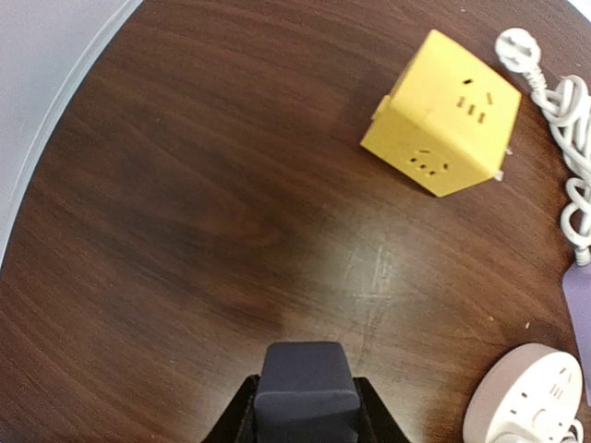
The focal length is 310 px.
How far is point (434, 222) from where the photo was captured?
0.588 ft

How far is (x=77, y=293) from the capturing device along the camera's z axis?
0.157 meters

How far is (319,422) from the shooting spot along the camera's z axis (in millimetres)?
71

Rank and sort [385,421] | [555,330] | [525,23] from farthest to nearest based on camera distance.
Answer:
1. [525,23]
2. [555,330]
3. [385,421]

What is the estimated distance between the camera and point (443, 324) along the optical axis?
0.573ft

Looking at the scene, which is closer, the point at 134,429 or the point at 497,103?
the point at 497,103

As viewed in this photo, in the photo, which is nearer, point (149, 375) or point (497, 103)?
point (497, 103)

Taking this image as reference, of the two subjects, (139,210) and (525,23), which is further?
(525,23)

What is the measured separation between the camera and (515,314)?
0.180 metres

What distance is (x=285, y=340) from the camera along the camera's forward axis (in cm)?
16.6

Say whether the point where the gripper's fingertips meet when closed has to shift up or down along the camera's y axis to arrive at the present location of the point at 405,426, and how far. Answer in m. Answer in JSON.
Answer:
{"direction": "down", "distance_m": 0.074}

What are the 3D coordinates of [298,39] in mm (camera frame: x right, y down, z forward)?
(-3, -129, 182)

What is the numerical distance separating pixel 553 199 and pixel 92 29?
0.385 m

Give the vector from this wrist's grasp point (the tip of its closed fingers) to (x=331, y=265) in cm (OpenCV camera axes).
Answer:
(1.4, -3.4, 7.9)

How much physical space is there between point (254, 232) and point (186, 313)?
0.199 feet

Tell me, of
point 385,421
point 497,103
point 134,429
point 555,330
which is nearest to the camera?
point 385,421

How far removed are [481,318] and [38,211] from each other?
1.007 ft

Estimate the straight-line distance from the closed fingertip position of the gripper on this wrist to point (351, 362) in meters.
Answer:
0.083

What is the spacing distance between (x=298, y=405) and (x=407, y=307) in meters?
0.120

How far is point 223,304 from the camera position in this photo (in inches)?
6.51

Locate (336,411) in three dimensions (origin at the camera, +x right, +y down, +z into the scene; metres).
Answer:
(0.009, 0.047, 0.072)

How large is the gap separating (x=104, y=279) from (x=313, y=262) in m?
0.126

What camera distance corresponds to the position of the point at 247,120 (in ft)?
0.573

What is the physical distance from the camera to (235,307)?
166 millimetres

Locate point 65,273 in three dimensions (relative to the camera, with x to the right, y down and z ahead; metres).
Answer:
(-0.153, 0.027, 0.158)

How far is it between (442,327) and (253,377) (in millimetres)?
133

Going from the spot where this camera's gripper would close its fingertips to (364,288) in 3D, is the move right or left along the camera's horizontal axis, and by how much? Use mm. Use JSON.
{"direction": "right", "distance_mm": 33}
